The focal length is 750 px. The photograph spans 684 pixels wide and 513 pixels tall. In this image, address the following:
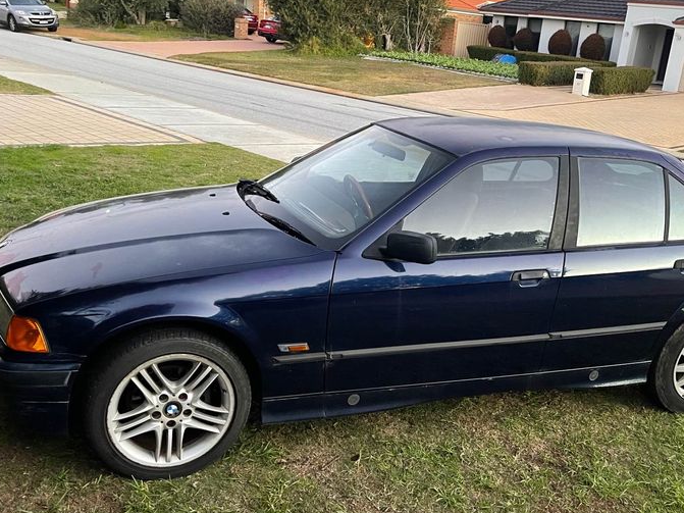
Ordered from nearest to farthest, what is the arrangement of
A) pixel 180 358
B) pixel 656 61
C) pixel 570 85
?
pixel 180 358 < pixel 570 85 < pixel 656 61

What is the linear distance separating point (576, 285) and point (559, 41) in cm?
3545

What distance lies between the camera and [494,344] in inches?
144

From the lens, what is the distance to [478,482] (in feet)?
11.2

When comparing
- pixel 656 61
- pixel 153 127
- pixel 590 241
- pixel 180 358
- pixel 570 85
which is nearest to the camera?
pixel 180 358

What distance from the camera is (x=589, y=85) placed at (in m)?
27.1

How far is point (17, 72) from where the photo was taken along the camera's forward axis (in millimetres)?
18794

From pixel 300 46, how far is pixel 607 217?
33.3m

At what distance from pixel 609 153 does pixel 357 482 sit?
7.15 feet

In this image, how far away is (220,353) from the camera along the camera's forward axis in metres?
3.21

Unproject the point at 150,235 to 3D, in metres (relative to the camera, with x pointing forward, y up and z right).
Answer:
(3.62, 0.10, -0.91)

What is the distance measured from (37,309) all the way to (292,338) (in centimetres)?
104

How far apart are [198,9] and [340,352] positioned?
41379 millimetres

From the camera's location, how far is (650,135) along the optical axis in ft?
61.5

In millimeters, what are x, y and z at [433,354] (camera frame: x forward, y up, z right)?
(3566, -468, 440)

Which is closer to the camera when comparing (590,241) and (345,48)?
(590,241)

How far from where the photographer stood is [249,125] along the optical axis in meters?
14.2

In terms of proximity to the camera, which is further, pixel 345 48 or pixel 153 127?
pixel 345 48

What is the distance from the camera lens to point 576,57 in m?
35.8

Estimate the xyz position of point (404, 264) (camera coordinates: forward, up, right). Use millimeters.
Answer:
(3447, -38, 288)

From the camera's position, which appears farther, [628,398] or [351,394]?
[628,398]

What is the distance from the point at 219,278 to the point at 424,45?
124ft

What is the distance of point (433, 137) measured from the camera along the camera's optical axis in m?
4.05
